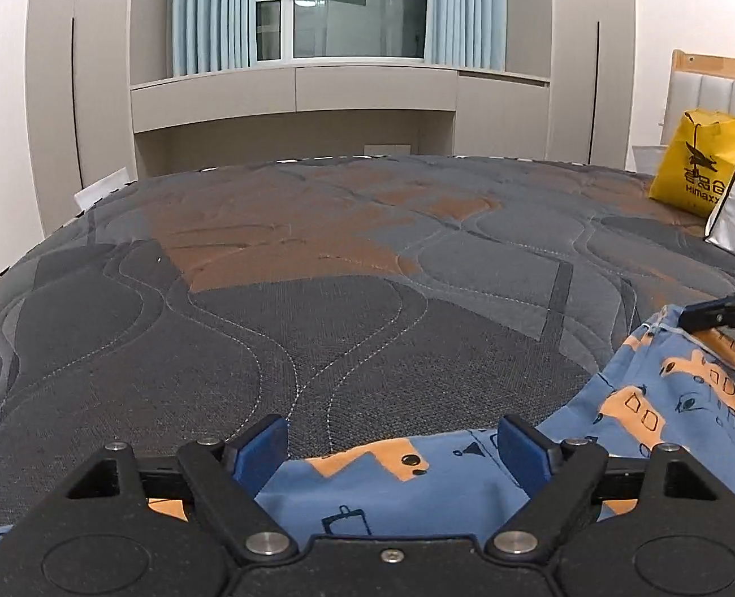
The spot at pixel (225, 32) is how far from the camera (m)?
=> roughly 1.714 metres
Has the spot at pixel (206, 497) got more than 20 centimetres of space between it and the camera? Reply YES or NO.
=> NO
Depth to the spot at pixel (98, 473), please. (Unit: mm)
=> roughly 78 millimetres
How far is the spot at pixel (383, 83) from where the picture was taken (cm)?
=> roughly 157.1 centimetres
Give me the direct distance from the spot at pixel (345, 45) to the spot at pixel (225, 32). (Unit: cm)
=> roughly 74.5 centimetres
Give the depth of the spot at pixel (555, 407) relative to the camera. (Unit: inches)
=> roughly 9.9 inches
